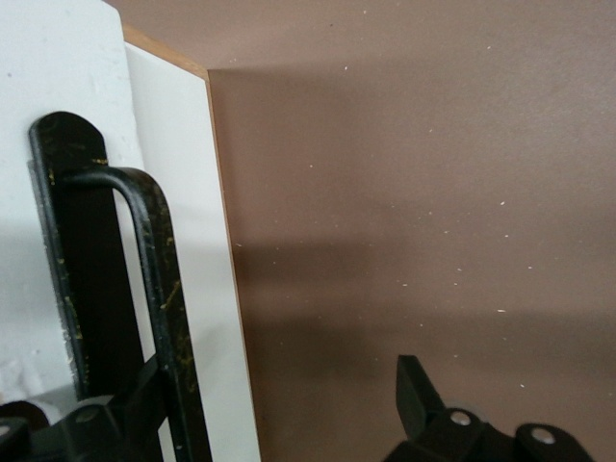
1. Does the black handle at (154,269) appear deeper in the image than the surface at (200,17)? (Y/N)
N.
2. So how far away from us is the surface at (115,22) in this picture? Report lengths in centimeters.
16 cm from the camera.
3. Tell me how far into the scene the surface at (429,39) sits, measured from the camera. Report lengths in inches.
Close to 9 in.
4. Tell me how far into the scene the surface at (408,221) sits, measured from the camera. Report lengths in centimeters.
I'd estimate 25 cm.
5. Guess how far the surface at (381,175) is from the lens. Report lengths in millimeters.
Maybe 255 mm.
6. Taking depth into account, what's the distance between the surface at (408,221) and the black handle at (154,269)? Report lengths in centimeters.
Approximately 18 cm.
